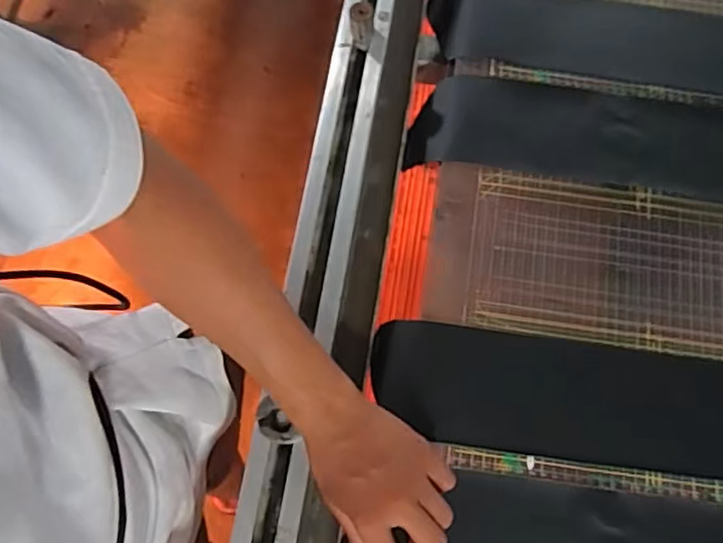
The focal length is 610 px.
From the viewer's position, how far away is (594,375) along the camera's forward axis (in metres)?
0.535

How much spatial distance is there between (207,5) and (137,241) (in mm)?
1473

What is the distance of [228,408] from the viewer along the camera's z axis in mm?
583

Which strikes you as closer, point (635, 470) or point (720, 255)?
point (635, 470)

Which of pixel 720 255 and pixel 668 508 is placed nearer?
pixel 668 508

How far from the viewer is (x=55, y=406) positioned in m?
0.370

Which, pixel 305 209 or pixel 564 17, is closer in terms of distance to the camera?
pixel 305 209

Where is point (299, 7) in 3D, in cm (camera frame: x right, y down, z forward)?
(-15.3, -69.4, 164.0)

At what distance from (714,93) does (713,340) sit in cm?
27.2

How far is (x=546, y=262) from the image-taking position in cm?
57.0

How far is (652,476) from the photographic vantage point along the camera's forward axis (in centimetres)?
50.3

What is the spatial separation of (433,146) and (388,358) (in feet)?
0.725

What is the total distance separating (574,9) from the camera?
0.649m

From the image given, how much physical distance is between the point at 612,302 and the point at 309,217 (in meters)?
0.297

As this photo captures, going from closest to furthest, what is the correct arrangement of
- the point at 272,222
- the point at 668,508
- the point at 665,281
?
the point at 668,508, the point at 665,281, the point at 272,222

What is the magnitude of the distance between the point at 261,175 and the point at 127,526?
122.9cm

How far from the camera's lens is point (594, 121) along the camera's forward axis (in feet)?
2.017

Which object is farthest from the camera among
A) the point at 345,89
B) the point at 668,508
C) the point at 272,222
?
the point at 272,222

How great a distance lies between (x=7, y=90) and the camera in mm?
257

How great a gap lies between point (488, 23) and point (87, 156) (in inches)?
19.59

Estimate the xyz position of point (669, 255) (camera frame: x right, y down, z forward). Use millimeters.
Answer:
(299, -15, 566)

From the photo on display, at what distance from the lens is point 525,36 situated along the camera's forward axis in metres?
0.645

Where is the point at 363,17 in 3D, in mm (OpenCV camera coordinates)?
(5, -247, 601)
